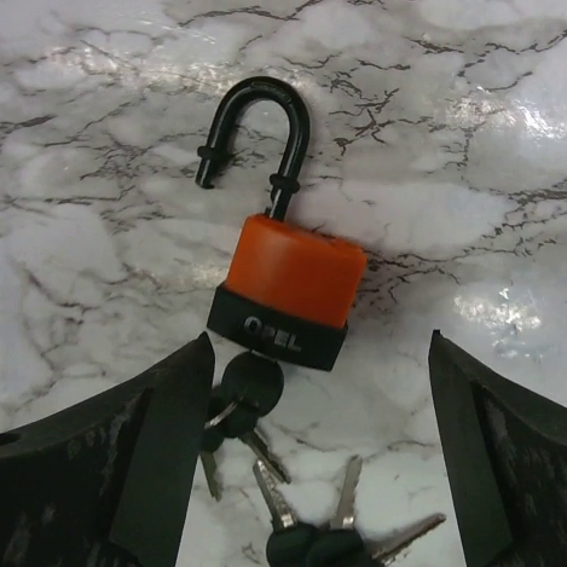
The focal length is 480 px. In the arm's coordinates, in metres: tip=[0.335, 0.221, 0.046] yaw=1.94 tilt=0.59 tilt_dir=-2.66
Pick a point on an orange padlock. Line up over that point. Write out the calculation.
Orange padlock: at (289, 288)
Spot straight below the gripper: (322, 342)
Error right in the image: about -0.011 m
Error up in the image: about 0.019 m
Image right, in the arm's axes = (cos(yaw), sin(yaw)) = (cos(1.94), sin(1.94)) = (-0.361, 0.933)
Image up, in the arm's axes = (-sin(yaw), cos(yaw)) = (-0.933, -0.361)
Move = error right * image right + error up * image up = -0.011 * (-0.361, 0.933) + 0.019 * (-0.933, -0.361) = (-0.014, -0.017) m
Target = tip + move = (0.335, 0.221) + (-0.014, -0.017) = (0.321, 0.204) m
Distance to move = sqrt((-0.014)^2 + (-0.017)^2) = 0.022 m
Already lined up (within 0.02 m)? 0.022 >= 0.02, so no
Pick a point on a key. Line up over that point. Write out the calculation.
Key: at (253, 381)
Spot straight below the gripper: (322, 342)
Error right in the image: about -0.026 m
Error up in the image: about -0.018 m
Image right, in the arm's axes = (cos(yaw), sin(yaw)) = (cos(1.94), sin(1.94)) = (-0.361, 0.933)
Image up, in the arm's axes = (-sin(yaw), cos(yaw)) = (-0.933, -0.361)
Move = error right * image right + error up * image up = -0.026 * (-0.361, 0.933) + (-0.018) * (-0.933, -0.361) = (0.026, -0.018) m
Target = tip + move = (0.335, 0.221) + (0.026, -0.018) = (0.361, 0.203) m
Distance to move = sqrt(0.026^2 + (-0.018)^2) = 0.032 m
Already lined up (within 0.02 m)? 0.032 >= 0.02, so no
